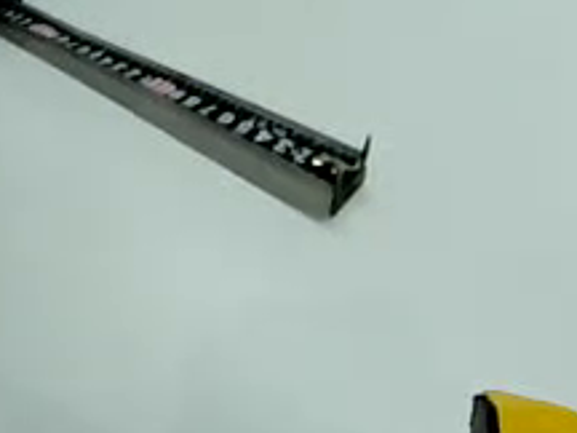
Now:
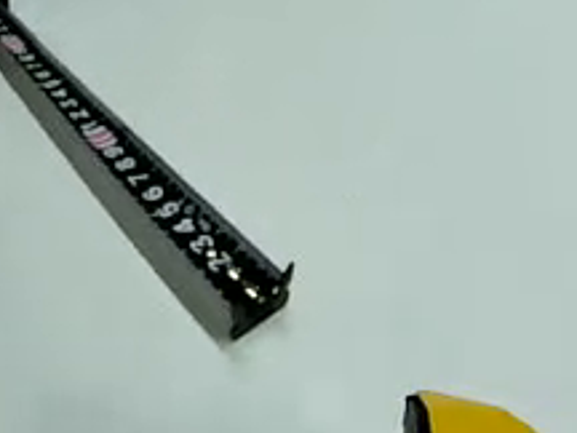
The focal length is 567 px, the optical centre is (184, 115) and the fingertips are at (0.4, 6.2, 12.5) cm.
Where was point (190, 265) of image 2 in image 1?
[281, 163]
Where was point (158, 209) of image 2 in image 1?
[236, 128]
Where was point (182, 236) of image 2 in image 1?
[265, 144]
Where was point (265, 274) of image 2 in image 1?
[345, 156]
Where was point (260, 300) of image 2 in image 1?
[345, 177]
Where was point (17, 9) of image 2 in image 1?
[34, 3]
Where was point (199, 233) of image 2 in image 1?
[277, 139]
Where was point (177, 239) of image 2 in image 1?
[263, 146]
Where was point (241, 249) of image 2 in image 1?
[318, 143]
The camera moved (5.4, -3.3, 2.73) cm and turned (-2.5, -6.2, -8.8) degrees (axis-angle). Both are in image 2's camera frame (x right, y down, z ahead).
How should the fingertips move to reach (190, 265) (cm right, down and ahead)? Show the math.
Same point in image 1: (281, 163)
Lens distortion: small
With the camera's turn undone = (281, 163) rotated by (2.5, 6.2, 8.8) degrees = (338, 158)
Parallax in x = 338 - 190 = 148 px
Pixels from centre = 338 - 184 = 154 px
Depth = (focal length * move right - pixels from centre * move ahead) / parallax = (567 * 5.4 - 154 * 2.73) / 148 = (3061.8 - 420.42) / 148 = 2641.38 / 148 = 17.8 cm
Right of the camera = (x - centre x) * depth / focal length = (190 - 184) * 17.8 / 567 = 0.2 cm
Down from the camera = (y - centre y) * depth / focal length = (265 - 115) * 17.8 / 567 = 4.7 cm
From the fingertips = (right, down, depth) - fingertips = (0.2, 4.7, 17.8) - (0.4, 6.2, 12.5) = (-0.2, -1.5, 5.3) cm
Between the fingers? no
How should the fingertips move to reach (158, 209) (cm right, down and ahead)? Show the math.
Same point in image 1: (236, 128)
Lens distortion: small
With the camera's turn undone = (236, 128) rotated by (2.5, 6.2, 8.8) degrees = (298, 116)
Parallax in x = 298 - 158 = 140 px
Pixels from centre = 298 - 184 = 114 px
Depth = (focal length * move right - pixels from centre * move ahead) / parallax = (567 * 5.4 - 114 * 2.73) / 140 = (3061.8 - 311.22) / 140 = 2750.58 / 140 = 19.6 cm
Right of the camera = (x - centre x) * depth / focal length = (158 - 184) * 19.6 / 567 = -0.9 cm
Down from the camera = (y - centre y) * depth / focal length = (209 - 115) * 19.6 / 567 = 3.2 cm
From the fingertips = (right, down, depth) - fingertips = (-0.9, 3.2, 19.6) - (0.4, 6.2, 12.5) = (-1.3, -3.0, 7.1) cm
Between the fingers? no
